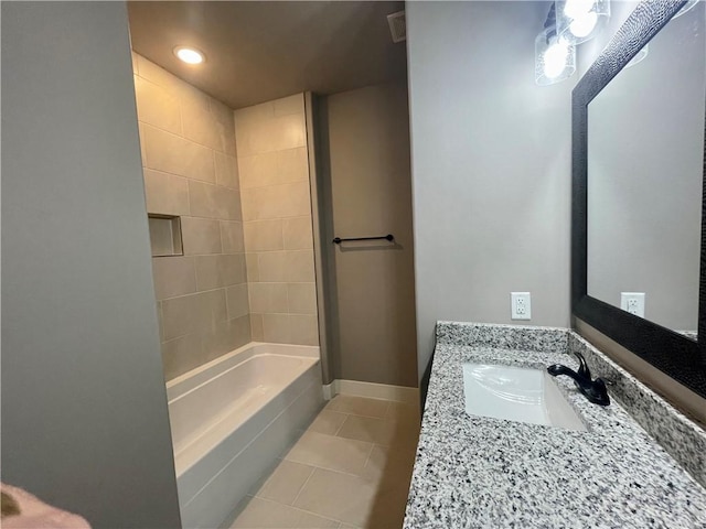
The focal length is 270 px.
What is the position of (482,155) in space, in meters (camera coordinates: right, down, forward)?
(0.56, -0.47, 1.18)

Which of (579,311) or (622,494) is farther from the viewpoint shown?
(579,311)

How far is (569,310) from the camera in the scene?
3.70 feet

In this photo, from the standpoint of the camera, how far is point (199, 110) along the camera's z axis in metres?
2.04

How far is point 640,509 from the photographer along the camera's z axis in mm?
456

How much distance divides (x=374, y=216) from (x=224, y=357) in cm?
165

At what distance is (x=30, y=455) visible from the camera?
0.59 m

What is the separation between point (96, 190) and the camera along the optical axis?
2.41ft

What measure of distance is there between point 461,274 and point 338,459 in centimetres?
136

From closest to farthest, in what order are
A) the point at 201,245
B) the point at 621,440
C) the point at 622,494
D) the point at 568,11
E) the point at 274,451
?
the point at 622,494, the point at 621,440, the point at 568,11, the point at 274,451, the point at 201,245

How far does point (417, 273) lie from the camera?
4.25 ft

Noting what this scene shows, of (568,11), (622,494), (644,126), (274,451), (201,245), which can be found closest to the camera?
(622,494)

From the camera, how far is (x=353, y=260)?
233 centimetres

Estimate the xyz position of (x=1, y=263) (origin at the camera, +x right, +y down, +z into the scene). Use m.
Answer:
(-0.72, 0.00, 0.56)

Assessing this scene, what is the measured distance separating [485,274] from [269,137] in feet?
6.68

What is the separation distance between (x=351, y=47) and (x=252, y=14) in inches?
23.2

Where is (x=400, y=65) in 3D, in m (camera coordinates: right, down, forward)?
(0.33, -1.38, 1.90)

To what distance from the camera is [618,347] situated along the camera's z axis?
831 mm

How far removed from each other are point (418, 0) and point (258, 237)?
190 centimetres

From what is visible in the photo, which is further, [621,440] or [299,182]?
[299,182]

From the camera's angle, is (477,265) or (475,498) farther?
(477,265)

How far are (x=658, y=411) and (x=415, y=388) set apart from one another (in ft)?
5.74

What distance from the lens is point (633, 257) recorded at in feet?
2.62
